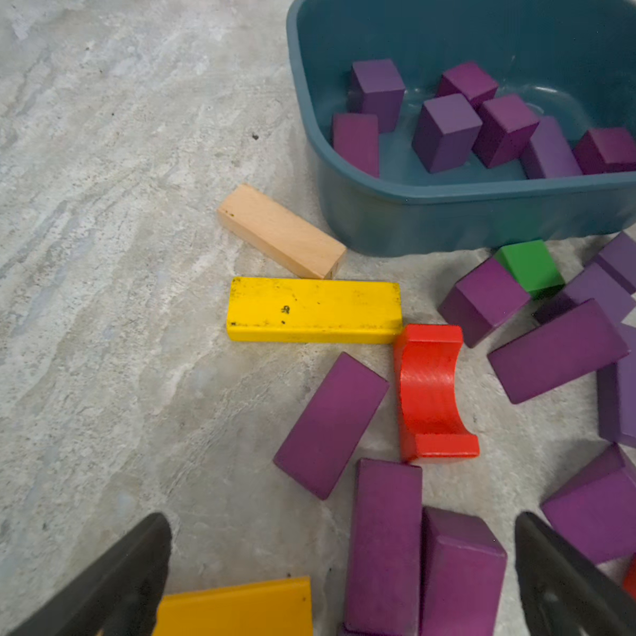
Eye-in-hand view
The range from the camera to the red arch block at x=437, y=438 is 152 millimetres.
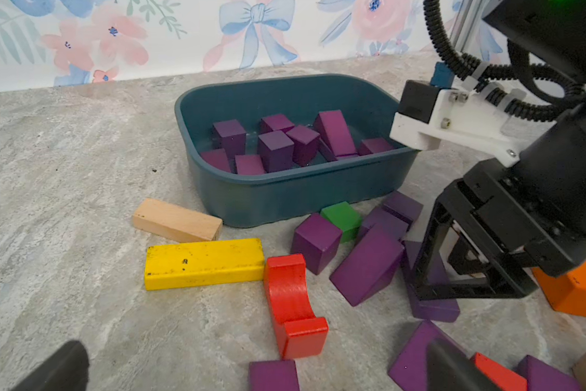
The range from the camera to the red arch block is 217 millimetres.
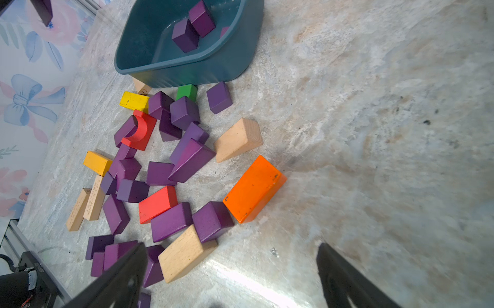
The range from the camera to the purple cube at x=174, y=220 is 243 millimetres.
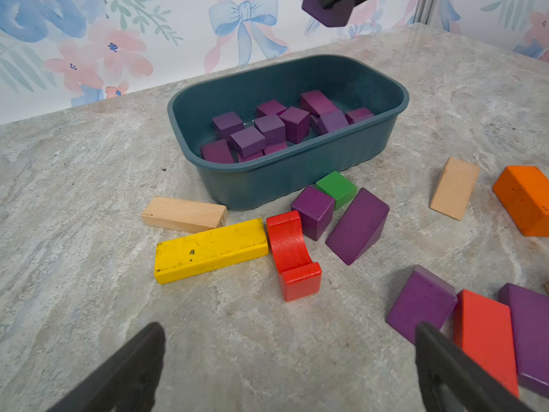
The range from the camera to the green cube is 257 millimetres.
